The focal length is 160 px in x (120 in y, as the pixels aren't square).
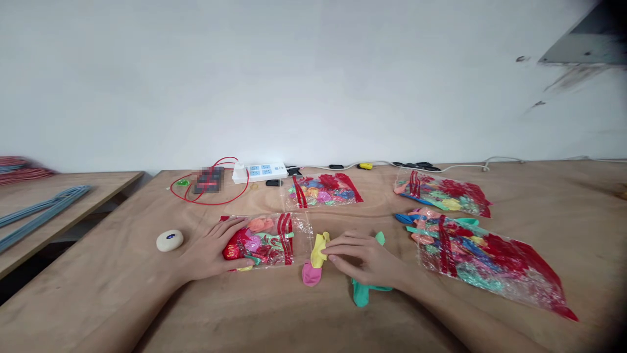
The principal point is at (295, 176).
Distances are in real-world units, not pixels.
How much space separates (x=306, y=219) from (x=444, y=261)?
0.30m

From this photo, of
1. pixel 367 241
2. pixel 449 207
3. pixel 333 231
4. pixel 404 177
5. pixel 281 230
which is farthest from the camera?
pixel 404 177

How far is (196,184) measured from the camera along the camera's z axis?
0.55m

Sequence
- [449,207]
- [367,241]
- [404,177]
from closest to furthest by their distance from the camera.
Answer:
[367,241]
[449,207]
[404,177]

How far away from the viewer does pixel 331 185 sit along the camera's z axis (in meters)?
0.48

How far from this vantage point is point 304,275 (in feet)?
0.97

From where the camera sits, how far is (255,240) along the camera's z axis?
33.2 cm

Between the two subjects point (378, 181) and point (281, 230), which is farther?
point (378, 181)

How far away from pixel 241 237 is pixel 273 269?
10.7 centimetres

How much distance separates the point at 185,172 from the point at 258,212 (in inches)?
16.11

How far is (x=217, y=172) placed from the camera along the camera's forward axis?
2.038ft

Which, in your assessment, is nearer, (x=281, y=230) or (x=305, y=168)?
(x=281, y=230)

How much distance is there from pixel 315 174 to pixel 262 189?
0.19 meters

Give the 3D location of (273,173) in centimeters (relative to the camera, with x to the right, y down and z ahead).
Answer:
(-7.9, -1.2, 55.3)

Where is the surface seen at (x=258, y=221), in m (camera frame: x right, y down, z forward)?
(-0.094, 0.150, 0.388)

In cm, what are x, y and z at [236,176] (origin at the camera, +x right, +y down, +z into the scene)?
(-20.1, 0.2, 52.9)

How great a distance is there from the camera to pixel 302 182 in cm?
49.9

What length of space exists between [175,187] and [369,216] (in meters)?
0.64

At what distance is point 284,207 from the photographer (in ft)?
1.47

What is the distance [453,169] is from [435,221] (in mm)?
452

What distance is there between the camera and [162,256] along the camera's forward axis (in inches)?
13.29

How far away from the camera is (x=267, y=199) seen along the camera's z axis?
484mm
